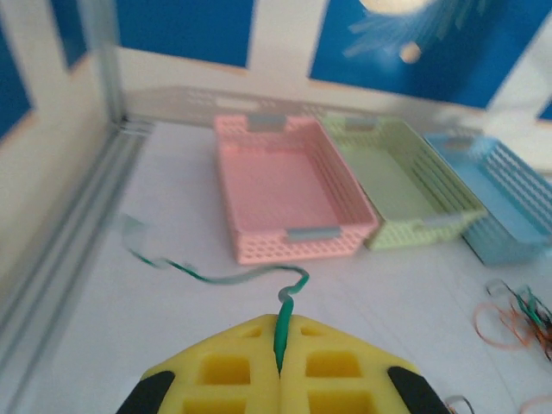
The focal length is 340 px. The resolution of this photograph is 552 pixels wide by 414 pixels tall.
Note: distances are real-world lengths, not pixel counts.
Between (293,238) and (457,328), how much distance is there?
27.6 centimetres

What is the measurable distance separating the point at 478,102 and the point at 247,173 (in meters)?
0.541

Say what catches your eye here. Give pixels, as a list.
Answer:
- wavy green cable (216,278)

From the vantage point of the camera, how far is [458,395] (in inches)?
16.40

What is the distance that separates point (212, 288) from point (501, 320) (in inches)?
17.16

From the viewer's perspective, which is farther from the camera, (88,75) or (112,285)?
(88,75)

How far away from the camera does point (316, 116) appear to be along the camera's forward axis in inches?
29.98

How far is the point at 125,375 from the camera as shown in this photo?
0.366 metres

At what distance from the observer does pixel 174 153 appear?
650mm

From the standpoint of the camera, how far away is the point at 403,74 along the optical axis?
698 mm

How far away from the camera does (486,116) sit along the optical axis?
77.1 centimetres

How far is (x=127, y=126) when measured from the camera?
71.2 cm

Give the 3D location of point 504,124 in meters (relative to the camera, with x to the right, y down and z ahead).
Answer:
(0.534, -0.191, 0.785)

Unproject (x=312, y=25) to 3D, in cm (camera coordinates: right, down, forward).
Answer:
(6.7, -33.8, 62.9)

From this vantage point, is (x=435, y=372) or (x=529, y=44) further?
(x=529, y=44)

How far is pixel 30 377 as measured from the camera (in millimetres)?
352

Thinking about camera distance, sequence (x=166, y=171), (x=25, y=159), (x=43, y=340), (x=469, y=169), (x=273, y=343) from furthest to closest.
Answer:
(x=469, y=169), (x=166, y=171), (x=25, y=159), (x=43, y=340), (x=273, y=343)

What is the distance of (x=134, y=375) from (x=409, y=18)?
2.345 feet
